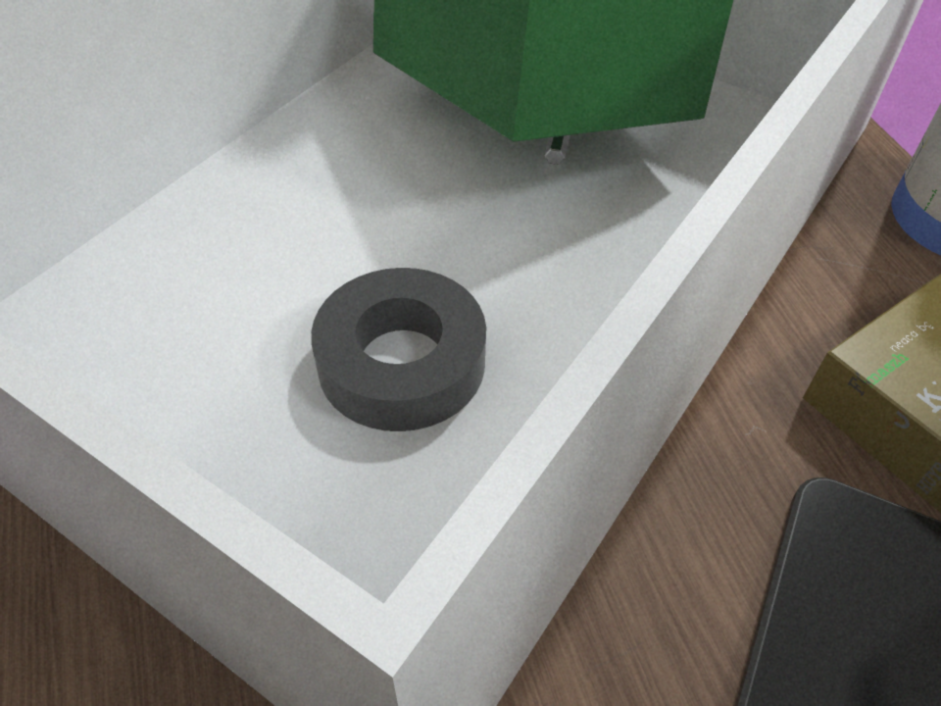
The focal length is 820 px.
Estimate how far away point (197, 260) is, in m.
0.35
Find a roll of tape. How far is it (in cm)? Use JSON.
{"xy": [405, 384], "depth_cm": 28.5}
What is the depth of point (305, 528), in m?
0.27
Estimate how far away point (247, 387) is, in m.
0.31
